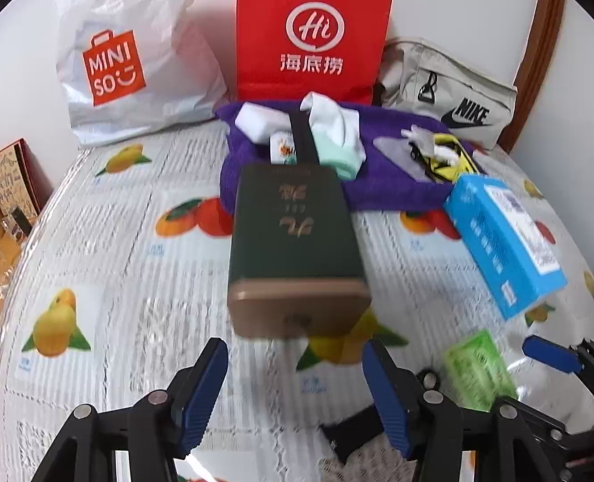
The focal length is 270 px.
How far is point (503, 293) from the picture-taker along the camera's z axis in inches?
8.18

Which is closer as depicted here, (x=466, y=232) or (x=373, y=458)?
(x=373, y=458)

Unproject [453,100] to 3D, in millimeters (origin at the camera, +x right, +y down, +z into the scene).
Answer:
(285, -269, 396)

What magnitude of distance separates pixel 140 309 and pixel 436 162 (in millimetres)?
368

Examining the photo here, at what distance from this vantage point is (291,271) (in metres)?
0.145

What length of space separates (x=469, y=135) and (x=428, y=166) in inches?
9.66

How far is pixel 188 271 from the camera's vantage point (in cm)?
20.9

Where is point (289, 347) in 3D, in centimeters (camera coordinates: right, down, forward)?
(-0.5, 7.3, 17.8)

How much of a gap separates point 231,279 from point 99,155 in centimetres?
34.8

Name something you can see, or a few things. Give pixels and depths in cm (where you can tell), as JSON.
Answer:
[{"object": "blue tissue pack", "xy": [504, 241], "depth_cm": 20.5}, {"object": "white glove", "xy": [335, 129], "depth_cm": 28.7}, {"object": "green tissue pack", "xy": [478, 373], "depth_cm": 14.5}, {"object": "dark green box", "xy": [294, 241], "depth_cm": 15.9}, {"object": "fruit-print tablecloth", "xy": [121, 254], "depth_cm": 21.1}, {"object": "white Miniso bag", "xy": [130, 54]}]

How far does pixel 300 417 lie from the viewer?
0.145 m

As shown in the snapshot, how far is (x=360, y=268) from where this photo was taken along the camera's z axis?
0.499 feet

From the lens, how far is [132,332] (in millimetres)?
167

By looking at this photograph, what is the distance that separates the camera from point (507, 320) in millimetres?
206

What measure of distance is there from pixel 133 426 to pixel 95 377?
5.54 inches

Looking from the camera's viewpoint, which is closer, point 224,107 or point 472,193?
point 472,193

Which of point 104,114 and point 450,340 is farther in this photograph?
point 104,114

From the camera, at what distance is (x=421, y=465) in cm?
4.3
